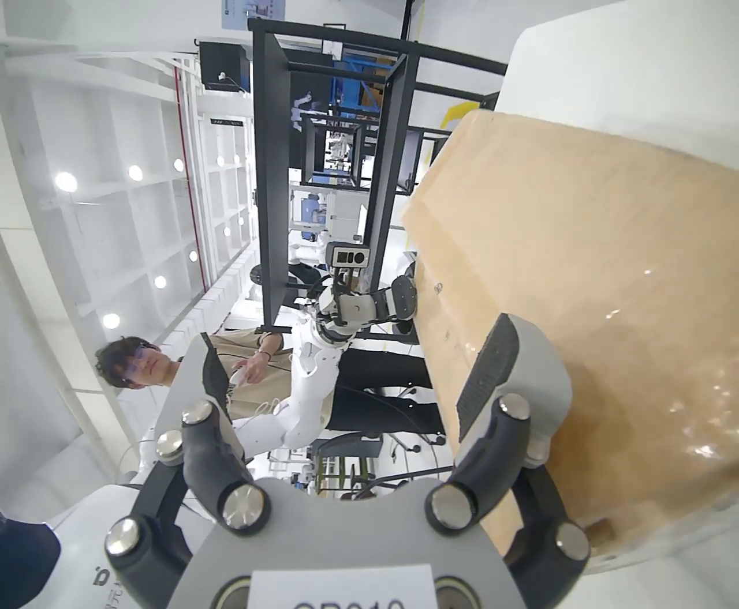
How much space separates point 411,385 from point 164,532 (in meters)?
1.063

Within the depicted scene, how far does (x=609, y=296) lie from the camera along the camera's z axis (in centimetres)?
11.3

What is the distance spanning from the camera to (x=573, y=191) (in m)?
0.136

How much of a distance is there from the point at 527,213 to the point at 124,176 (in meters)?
5.351

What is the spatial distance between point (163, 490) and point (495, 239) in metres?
0.208

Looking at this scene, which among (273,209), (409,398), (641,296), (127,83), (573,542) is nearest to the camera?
(573,542)

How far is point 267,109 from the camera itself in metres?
0.615

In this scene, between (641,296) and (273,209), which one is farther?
(273,209)

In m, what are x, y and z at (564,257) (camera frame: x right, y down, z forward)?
(0.101, -0.025, 0.136)

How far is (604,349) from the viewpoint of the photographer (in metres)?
0.112

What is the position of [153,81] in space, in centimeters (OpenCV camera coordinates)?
(-309.6, -336.8, 380.4)

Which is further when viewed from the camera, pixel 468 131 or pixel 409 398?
pixel 409 398

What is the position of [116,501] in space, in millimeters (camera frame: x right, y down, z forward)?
(-351, 276, 379)

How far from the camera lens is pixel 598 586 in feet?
0.824

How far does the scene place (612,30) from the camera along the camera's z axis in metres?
0.260

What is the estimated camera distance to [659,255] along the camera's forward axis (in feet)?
0.315

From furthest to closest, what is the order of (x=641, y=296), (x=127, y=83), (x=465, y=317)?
(x=127, y=83), (x=465, y=317), (x=641, y=296)

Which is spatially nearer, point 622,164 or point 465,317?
point 622,164

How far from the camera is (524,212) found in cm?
16.8

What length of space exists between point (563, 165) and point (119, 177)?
5.315 meters

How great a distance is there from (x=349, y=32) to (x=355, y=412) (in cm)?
102.4

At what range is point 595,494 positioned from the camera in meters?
0.103

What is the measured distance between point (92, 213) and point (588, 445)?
494.6cm
